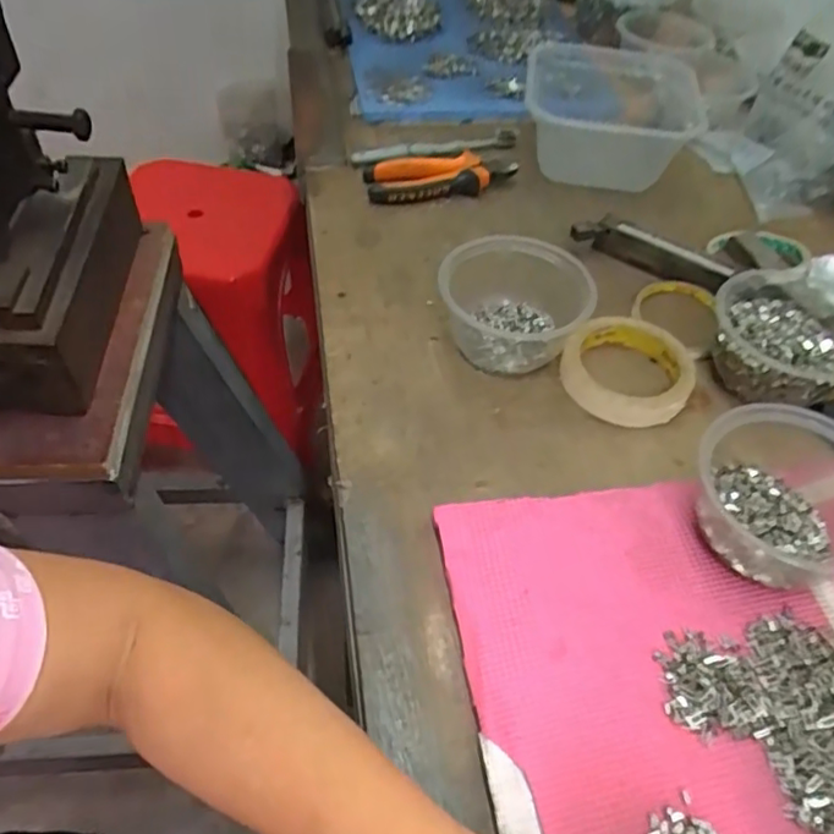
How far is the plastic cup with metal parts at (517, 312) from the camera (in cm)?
55.2
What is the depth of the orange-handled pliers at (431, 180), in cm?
69.2
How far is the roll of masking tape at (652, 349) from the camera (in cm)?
54.4
